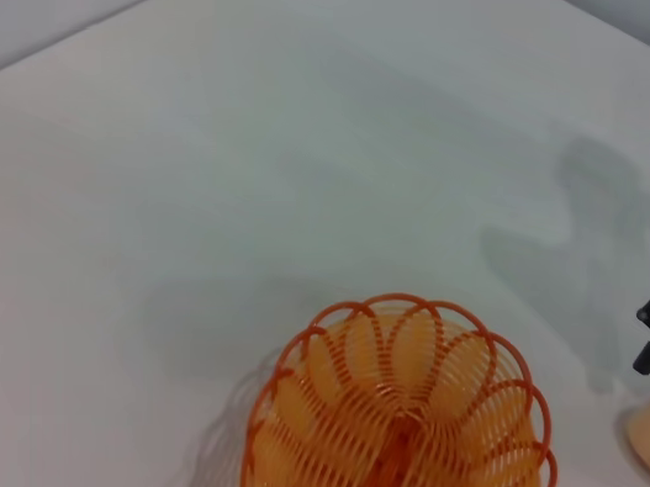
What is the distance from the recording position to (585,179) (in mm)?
589

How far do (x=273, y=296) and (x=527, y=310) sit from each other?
0.164 meters

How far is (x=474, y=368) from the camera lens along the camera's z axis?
378mm

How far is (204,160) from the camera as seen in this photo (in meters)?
0.476

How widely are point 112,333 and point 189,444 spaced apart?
0.228 ft

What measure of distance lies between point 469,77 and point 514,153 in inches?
3.84

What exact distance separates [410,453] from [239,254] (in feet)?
0.494

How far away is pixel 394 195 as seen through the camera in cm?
50.8

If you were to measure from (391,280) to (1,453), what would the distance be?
0.232 metres

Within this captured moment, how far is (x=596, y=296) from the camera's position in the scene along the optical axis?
498 mm

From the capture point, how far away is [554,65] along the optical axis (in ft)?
2.311

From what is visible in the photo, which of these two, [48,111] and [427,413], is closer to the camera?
[427,413]

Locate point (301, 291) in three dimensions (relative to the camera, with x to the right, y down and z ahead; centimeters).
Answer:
(-1.3, 2.7, 42.6)

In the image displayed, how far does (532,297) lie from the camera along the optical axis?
47.9 centimetres

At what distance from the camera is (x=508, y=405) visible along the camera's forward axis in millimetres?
364

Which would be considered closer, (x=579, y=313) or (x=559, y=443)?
(x=559, y=443)

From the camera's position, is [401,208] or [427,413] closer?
[427,413]

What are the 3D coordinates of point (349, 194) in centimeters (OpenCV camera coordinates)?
(1.6, -3.3, 49.6)

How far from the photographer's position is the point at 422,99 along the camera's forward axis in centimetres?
60.0

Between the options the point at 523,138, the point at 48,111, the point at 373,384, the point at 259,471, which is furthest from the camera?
the point at 523,138

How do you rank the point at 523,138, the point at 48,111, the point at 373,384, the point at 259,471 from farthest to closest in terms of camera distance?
1. the point at 523,138
2. the point at 48,111
3. the point at 373,384
4. the point at 259,471

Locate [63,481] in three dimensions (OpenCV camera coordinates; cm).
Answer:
(-10.9, 10.0, 31.7)

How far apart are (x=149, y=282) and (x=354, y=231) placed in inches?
5.40
